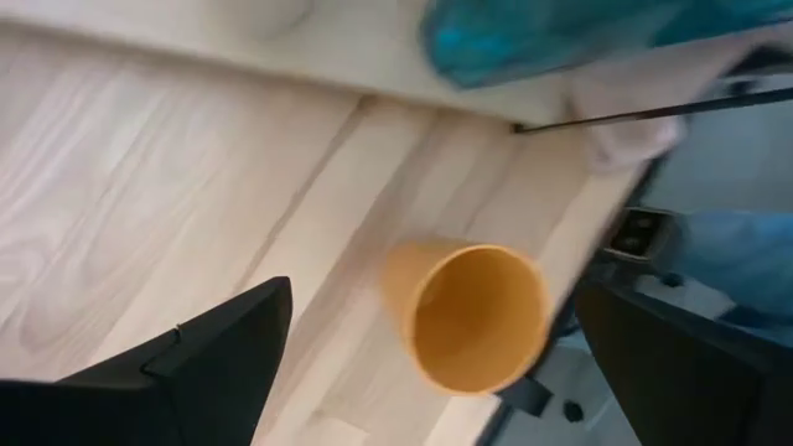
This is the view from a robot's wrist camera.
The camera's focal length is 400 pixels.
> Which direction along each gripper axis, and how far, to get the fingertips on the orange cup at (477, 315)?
right by 3.9 cm / down by 8.5 cm / forward by 12.6 cm
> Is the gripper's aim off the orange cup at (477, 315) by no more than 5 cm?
nope
